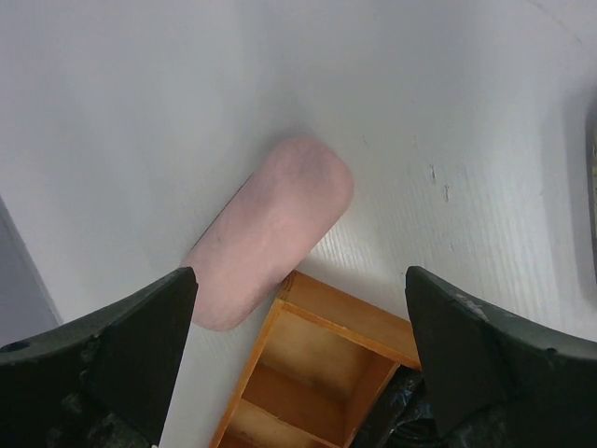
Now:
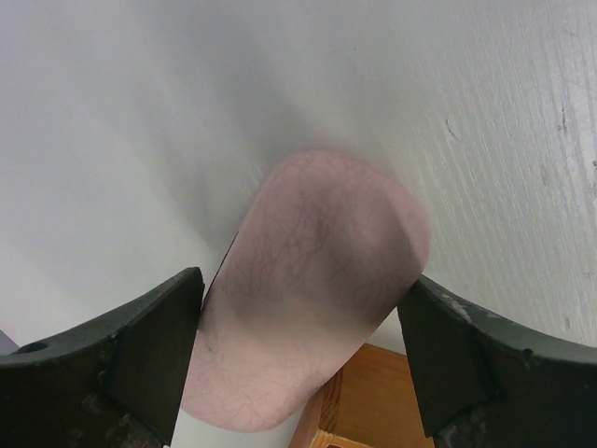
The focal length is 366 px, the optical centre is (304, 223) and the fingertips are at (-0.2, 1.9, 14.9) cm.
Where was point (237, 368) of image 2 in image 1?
[231, 257]
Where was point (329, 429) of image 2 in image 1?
[283, 298]
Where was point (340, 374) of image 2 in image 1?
[292, 281]
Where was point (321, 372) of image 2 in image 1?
[281, 267]
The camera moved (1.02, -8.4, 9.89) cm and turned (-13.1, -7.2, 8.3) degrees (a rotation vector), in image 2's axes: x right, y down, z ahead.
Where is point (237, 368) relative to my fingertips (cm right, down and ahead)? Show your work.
Same point in image 1: (231, 257)
Lens distortion: small
Corrected for the turn = (231, 257) rotated by (13.1, 7.2, -8.3) degrees = (277, 180)
Parallax in y = 180 - 368 = -188 px
Pixels from centre = 180 - 223 = -43 px
Depth = (focal length * move down - pixels from centre * move ahead) / parallax = (366 * (-8.4) - (-43) * 9.89) / (-188) = (-3074.4 - (-425.27)) / (-188) = -2649.13 / (-188) = 14.1 cm
Right of the camera = (x - centre x) * depth / focal length = (237 - 304) * 14.1 / 366 = -2.6 cm
Down from the camera = (y - centre y) * depth / focal length = (368 - 223) * 14.1 / 366 = 5.6 cm
From the fingertips = (right, down, depth) - fingertips = (-2.6, 5.6, 14.1) - (-0.2, 1.9, 14.9) = (-2.4, 3.7, -0.8) cm
Is that point where the fingertips would close? maybe
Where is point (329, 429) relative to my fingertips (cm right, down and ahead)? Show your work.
Same point in image 1: (283, 298)
Lens distortion: small
Corrected for the turn = (283, 298) rotated by (13.1, 7.2, -8.3) degrees = (334, 212)
Parallax in y = 212 - 429 = -217 px
Pixels from centre = 212 - 223 = -11 px
Depth = (focal length * move down - pixels from centre * move ahead) / parallax = (366 * (-8.4) - (-11) * 9.89) / (-217) = (-3074.4 - (-108.79)) / (-217) = -2965.61 / (-217) = 13.7 cm
Right of the camera ≈ 1.0 cm
Down from the camera ≈ 7.9 cm
From the fingertips = (right, down, depth) - fingertips = (1.0, 7.9, 13.7) - (-0.2, 1.9, 14.9) = (1.2, 6.0, -1.2) cm
Is that point where the fingertips would close? no
